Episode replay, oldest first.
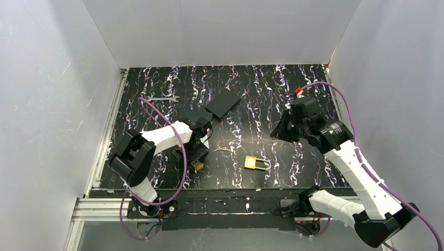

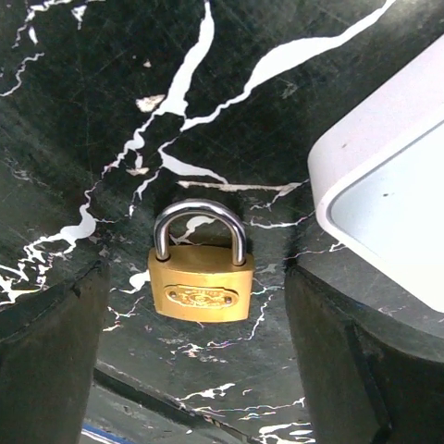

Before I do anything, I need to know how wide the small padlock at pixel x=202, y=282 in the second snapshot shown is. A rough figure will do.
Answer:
4 centimetres
